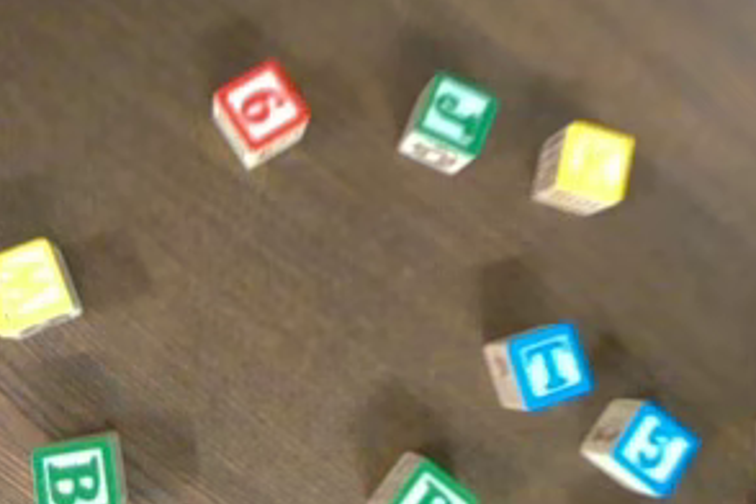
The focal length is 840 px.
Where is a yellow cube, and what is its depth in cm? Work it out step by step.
Pixel: (24, 279)
Endpoints: (12, 250), (41, 327)
Apparent size = √((41 − 12)² + (327 − 250)²) = 82 px
Physical size ≈ 3.2 cm
Distance = focal length × physical size / apparent size = 840 × 3.2 / 82 = 32.8 cm
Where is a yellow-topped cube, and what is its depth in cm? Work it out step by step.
Pixel: (585, 171)
Endpoints: (540, 157), (628, 179)
Apparent size = √((628 − 540)² + (179 − 157)²) = 91 px
Physical size ≈ 3.9 cm
Distance = focal length × physical size / apparent size = 840 × 3.9 / 91 = 36.0 cm
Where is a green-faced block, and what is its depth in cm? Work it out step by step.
Pixel: (75, 466)
Endpoints: (33, 488), (122, 473)
Apparent size = √((122 − 33)² + (488 − 473)²) = 90 px
Physical size ≈ 3.4 cm
Distance = focal length × physical size / apparent size = 840 × 3.4 / 90 = 31.7 cm
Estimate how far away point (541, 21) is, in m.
0.409
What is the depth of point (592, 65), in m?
0.411
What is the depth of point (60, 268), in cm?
33.0
